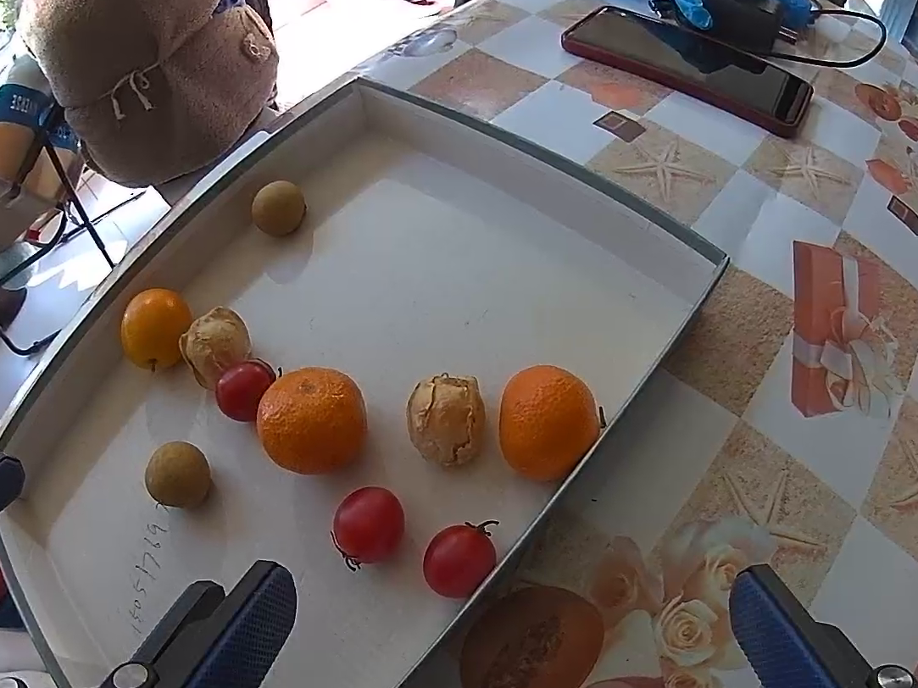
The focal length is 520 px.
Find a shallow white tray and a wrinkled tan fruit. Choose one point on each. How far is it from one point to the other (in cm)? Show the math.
Shallow white tray: at (449, 247), depth ≈ 21.7 cm
Wrinkled tan fruit: at (444, 412), depth ≈ 16.5 cm
Gap across the image ≈ 7.2 cm
Depth gap = 21.7 - 16.5 = 5.2 cm
Total distance = √(gap across the image² + depth gap²) = √(7.2² + 5.2²) = 8.9 cm
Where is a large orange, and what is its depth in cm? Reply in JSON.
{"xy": [313, 415], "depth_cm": 15.6}
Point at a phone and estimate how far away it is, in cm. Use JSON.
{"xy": [661, 52], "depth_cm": 26.5}
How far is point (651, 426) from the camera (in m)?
0.187
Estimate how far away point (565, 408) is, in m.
0.154
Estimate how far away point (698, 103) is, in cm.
25.7
